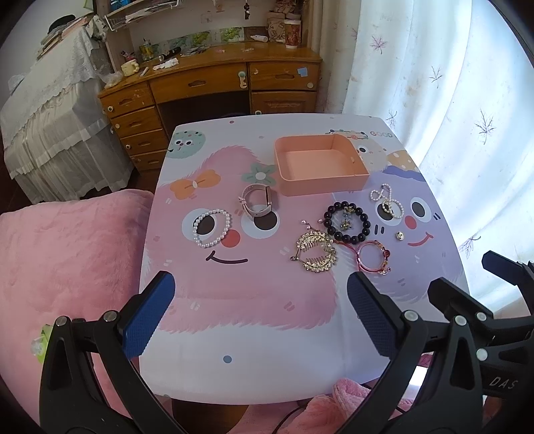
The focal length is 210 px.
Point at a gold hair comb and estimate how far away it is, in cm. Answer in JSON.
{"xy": [312, 238], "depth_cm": 34.4}
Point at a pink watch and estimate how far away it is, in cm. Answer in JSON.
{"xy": [253, 187], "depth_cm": 39.8}
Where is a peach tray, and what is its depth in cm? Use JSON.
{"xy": [314, 165], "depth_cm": 43.8}
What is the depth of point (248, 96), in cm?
93.4
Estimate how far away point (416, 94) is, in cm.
36.0
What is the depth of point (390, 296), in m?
0.279
